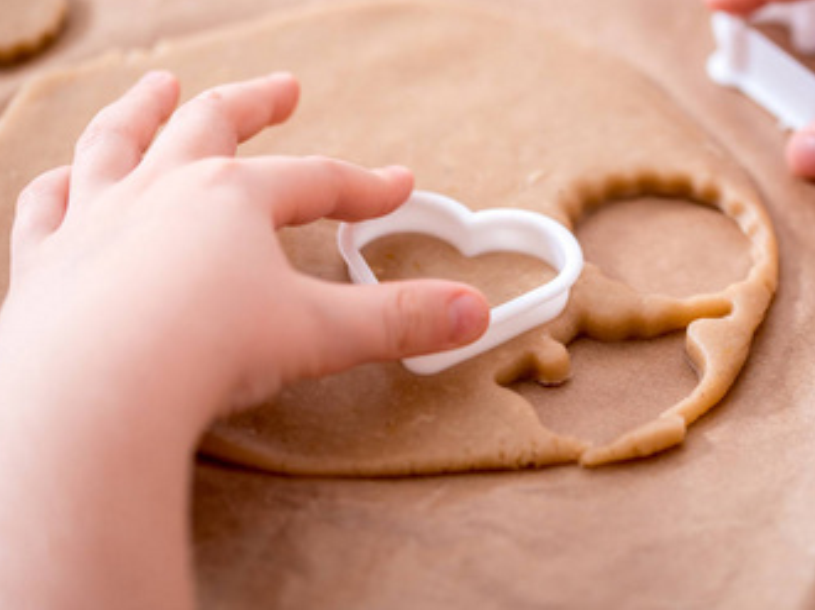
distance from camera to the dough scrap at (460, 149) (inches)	17.7
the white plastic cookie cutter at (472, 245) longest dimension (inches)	2.3
